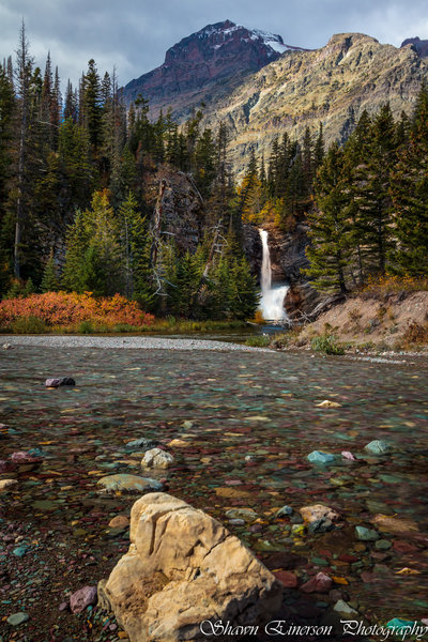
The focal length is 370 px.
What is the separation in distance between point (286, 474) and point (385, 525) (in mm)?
954

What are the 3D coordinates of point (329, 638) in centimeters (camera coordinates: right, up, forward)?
(42, -115, 135)

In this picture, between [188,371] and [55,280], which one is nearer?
[188,371]

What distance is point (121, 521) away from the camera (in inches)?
88.5

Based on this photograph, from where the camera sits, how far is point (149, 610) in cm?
131

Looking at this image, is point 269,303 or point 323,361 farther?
point 269,303

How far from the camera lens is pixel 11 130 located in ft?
130

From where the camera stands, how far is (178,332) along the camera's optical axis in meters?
33.8

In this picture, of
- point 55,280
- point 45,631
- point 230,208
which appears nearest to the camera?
point 45,631

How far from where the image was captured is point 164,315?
43.3 metres

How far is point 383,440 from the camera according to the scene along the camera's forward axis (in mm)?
4109

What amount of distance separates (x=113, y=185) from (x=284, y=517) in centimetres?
5711

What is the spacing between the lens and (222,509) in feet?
8.04

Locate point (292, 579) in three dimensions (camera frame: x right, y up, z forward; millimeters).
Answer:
(360, -1183, 1702)

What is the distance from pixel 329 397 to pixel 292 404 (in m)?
1.04

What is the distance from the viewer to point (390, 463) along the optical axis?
3.39m

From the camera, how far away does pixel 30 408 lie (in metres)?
5.36

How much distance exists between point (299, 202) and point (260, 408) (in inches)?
2768

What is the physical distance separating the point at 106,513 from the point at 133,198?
164 feet

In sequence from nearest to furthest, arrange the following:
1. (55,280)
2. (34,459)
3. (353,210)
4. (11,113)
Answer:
(34,459) < (353,210) < (55,280) < (11,113)

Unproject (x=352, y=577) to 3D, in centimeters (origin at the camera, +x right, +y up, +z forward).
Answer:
(65, -120, 174)

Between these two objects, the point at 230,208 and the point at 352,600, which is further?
the point at 230,208

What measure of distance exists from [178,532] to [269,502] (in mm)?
1271
